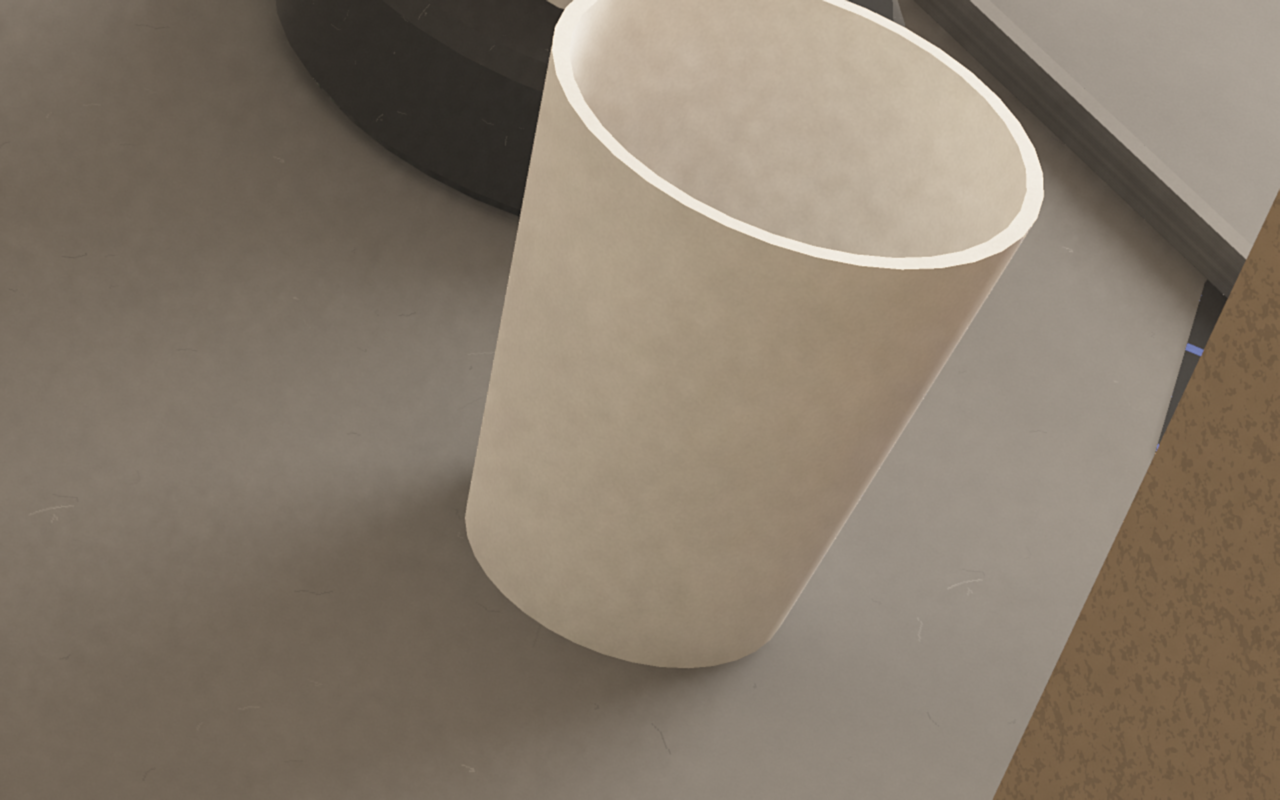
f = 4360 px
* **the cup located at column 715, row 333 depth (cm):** 71.3
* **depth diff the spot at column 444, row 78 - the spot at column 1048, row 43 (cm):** -13.3
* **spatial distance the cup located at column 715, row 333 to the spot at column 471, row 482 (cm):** 8.3
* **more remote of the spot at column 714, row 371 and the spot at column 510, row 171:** spot at column 510, row 171
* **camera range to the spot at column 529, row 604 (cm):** 76.5
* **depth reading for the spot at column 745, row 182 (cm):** 78.5
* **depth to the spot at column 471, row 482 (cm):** 78.0
